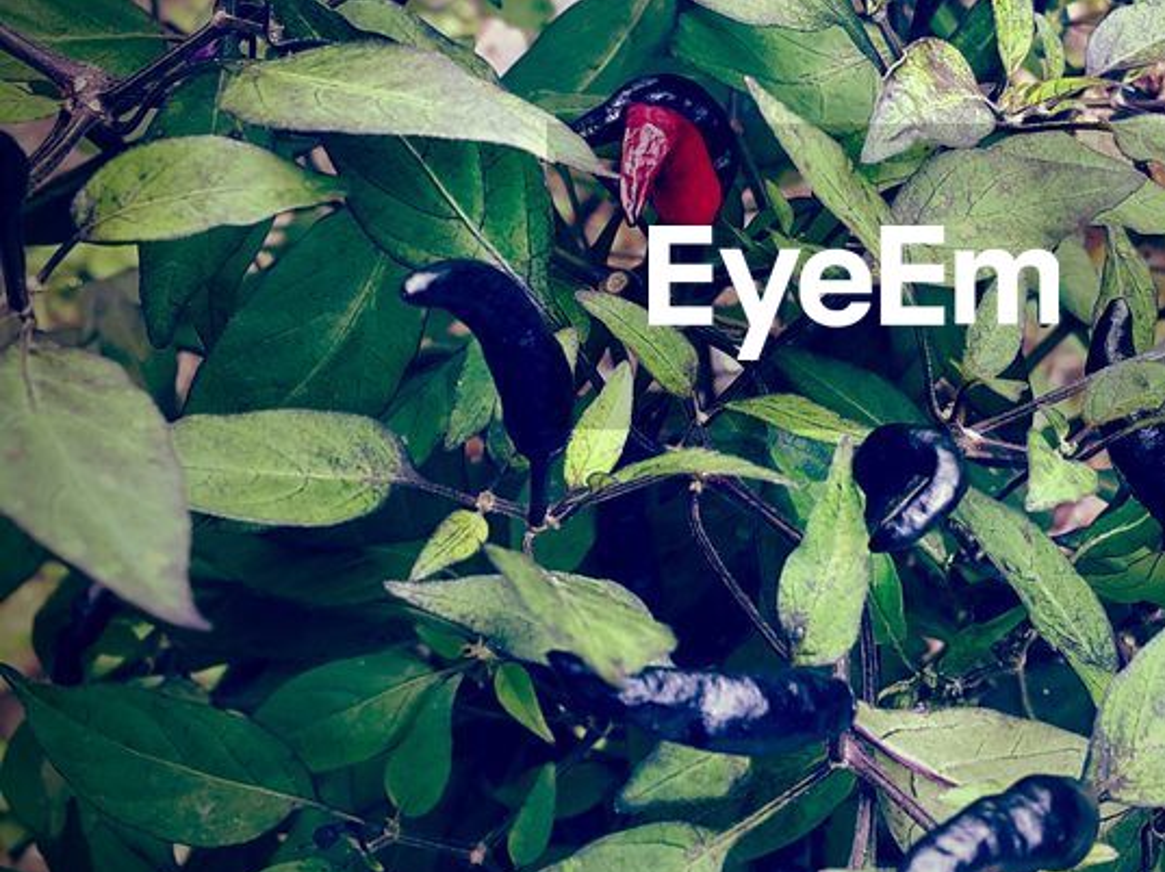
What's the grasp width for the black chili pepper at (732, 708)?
1.1 centimetres.
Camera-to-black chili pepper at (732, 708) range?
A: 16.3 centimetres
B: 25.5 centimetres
B
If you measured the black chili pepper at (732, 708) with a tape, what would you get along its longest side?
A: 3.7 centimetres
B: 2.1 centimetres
A
